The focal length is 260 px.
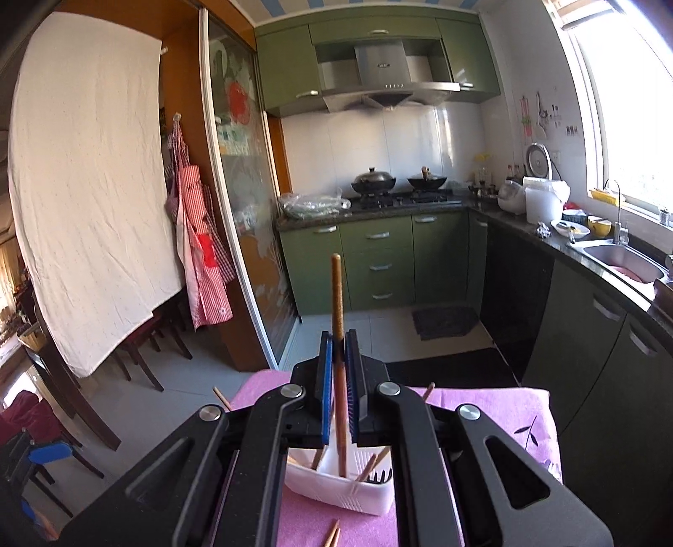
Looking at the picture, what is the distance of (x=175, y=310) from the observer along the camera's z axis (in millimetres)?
1902

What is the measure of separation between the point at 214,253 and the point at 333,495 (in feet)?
3.756

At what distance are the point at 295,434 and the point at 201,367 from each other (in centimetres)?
191.5

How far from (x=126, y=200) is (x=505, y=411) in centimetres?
133.1

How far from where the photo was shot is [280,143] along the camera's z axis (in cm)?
185.5

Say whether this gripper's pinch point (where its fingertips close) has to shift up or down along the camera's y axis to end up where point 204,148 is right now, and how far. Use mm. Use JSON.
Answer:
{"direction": "up", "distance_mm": 630}

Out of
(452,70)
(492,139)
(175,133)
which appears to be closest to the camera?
(175,133)

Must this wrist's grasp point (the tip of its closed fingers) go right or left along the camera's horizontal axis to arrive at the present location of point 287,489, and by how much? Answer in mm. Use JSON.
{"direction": "left", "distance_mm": 69}

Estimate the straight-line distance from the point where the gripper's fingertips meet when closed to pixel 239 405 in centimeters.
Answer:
41.9

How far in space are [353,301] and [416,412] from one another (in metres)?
1.806

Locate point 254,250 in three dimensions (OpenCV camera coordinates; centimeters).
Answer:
(-43.3, -14.9, 135.3)

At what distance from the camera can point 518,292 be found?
0.995 metres

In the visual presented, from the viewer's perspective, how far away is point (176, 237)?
1107 millimetres

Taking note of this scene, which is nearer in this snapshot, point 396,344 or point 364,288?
point 396,344

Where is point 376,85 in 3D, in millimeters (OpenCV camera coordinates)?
(272, -1236, 1318)

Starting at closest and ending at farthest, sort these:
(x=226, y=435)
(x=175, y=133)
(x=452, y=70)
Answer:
(x=226, y=435)
(x=175, y=133)
(x=452, y=70)

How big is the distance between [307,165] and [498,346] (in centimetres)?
190.9

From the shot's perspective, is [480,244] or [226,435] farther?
[480,244]

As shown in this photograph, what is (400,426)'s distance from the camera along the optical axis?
0.215 feet

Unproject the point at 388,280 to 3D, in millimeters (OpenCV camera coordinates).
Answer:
(376, 19, 1767)

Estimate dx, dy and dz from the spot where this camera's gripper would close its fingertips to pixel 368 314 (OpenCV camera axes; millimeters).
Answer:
(254, 237, 1778)

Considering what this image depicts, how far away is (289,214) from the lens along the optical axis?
5.602 feet

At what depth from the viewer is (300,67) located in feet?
4.386

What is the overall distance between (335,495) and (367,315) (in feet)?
5.664

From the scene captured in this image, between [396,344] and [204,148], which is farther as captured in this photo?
[396,344]

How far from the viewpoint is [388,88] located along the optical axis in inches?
51.72

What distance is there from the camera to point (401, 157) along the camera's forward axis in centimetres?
188.2
